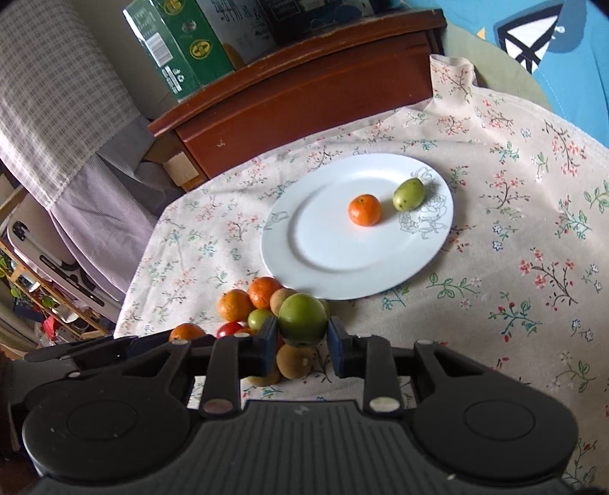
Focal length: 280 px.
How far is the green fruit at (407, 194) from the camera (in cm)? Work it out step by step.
True span ~ 2.6 cm
Endpoints: (400, 184), (417, 207)
Span in pixels = sqrt((417 - 400)**2 + (207 - 184)**2) = 29 px
Depth = focal length * true span / span in pixels = 280 * 2.6 / 29 = 25.1 cm
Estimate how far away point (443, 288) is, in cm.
20.1
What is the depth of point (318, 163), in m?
0.387
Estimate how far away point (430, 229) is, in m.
0.230
